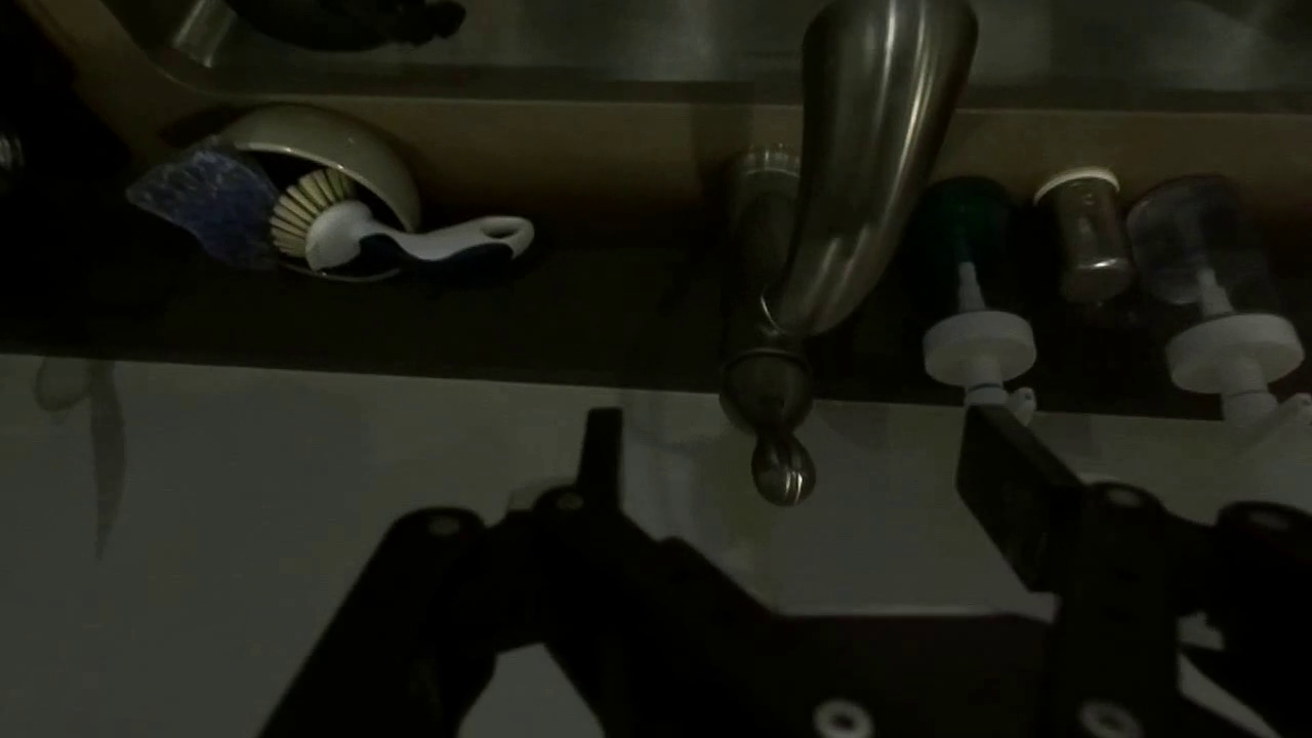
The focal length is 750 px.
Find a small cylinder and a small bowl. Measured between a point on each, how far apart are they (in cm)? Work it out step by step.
Small cylinder: pixel (1096, 246), depth ≈ 41.5 cm
Small bowl: pixel (343, 146), depth ≈ 44.0 cm
Difference across the image ≈ 43.0 cm
Depth difference = 44.0 - 41.5 = 2.5 cm
Straight-line distance = √(difference across the image² + depth difference²) = √(43.0² + 2.5²) = 43.1 cm
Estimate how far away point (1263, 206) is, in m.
0.450
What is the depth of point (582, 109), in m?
0.432
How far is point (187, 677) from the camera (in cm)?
45.1
